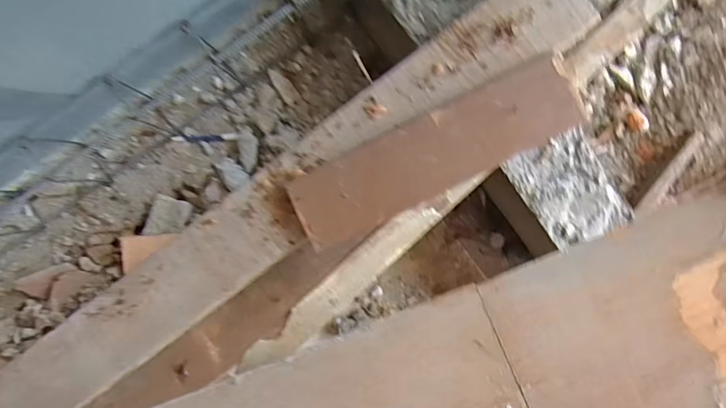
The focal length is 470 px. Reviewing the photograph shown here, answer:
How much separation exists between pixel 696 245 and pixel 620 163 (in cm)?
60.0

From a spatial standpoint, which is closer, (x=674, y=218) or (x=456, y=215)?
(x=674, y=218)

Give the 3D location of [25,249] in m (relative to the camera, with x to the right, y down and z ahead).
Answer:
(-0.764, 0.104, 1.053)

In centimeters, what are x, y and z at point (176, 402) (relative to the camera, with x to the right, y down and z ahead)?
(-23.8, 25.4, 59.7)

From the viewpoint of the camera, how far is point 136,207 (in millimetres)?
1034

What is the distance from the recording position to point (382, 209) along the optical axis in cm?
66.6

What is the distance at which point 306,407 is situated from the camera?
1.778 feet

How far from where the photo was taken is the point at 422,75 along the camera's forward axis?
26.71 inches

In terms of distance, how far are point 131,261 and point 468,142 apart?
2.417 feet

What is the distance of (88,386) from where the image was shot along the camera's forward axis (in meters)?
0.745

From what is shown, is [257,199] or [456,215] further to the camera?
[456,215]

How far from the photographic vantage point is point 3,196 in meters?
1.030

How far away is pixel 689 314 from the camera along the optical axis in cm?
45.4

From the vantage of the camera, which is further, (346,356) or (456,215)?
(456,215)

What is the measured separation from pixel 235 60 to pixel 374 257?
0.603 m

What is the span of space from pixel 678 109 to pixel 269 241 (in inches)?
33.88

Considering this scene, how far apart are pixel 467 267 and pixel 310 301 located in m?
0.424

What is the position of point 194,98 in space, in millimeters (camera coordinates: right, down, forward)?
(-375, -234, 1039)

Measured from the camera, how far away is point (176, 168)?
1.026 meters

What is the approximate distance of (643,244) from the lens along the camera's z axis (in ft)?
1.627

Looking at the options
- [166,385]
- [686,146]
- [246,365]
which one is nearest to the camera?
[246,365]

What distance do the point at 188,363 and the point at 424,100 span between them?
631 mm

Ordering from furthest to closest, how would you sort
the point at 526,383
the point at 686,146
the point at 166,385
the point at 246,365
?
the point at 686,146 → the point at 166,385 → the point at 246,365 → the point at 526,383
